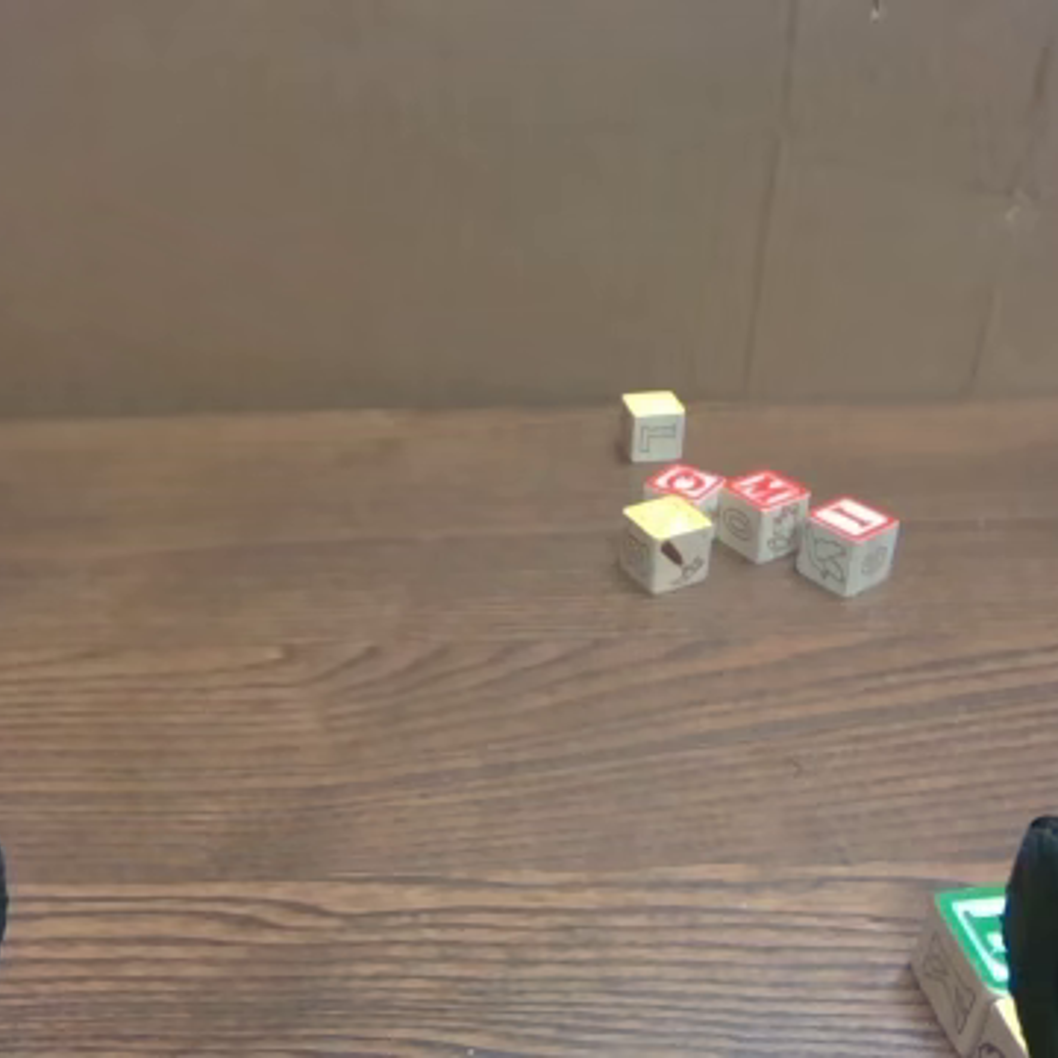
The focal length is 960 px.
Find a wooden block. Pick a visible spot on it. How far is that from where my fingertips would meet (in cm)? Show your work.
Where the fingertips would meet: at (482, 869), depth ≈ 9.5 cm
Wooden block: at (668, 539), depth ≈ 41.5 cm
Ahead = object depth - fingertip depth = 41.5 - 9.5 = 32.0 cm
Right of the fingertips ≈ 7.8 cm
Down from the fingertips ≈ -3.0 cm
Total distance = √(ahead² + right² + down²) = √(32.0² + 7.8² + (-3.0)²) = 33.1 cm
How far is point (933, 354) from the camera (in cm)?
60.6
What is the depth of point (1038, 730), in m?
0.347
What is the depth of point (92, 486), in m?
0.543
